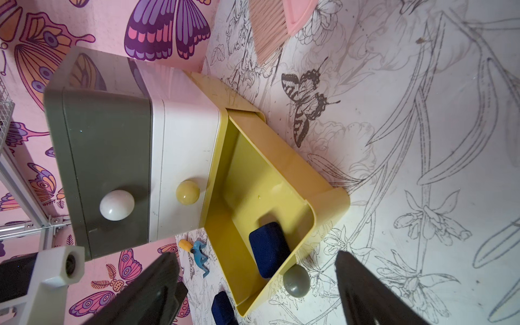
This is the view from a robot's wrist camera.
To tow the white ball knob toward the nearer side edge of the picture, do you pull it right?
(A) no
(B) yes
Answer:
(A) no
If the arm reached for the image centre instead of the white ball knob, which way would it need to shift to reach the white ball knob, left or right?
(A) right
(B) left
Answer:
(B) left
